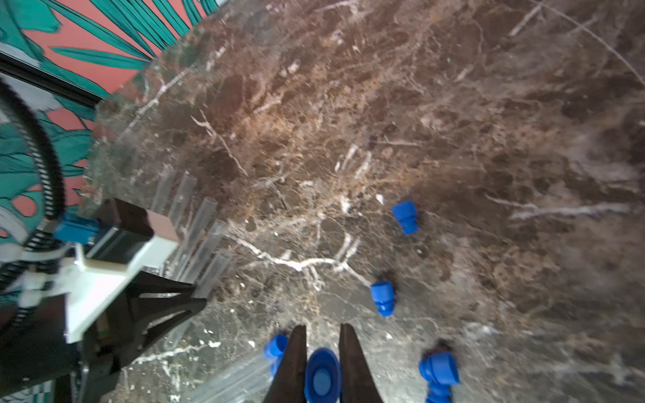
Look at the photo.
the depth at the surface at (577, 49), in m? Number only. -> 0.14
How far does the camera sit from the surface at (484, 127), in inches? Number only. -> 6
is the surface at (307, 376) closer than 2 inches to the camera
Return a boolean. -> False
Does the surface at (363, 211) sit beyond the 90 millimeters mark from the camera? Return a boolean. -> True
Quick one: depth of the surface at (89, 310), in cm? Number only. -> 15
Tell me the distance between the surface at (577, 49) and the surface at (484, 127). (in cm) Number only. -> 6
